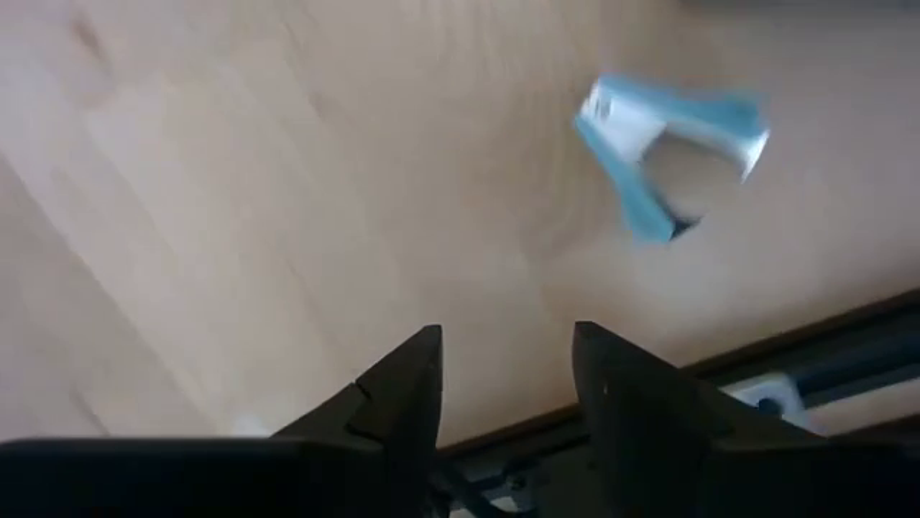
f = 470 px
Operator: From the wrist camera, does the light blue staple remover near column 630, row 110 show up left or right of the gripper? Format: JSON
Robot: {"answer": "right"}
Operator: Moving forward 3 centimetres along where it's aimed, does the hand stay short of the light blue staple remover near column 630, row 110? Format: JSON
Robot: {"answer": true}
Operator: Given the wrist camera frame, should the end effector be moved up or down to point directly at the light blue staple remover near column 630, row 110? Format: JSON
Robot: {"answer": "up"}
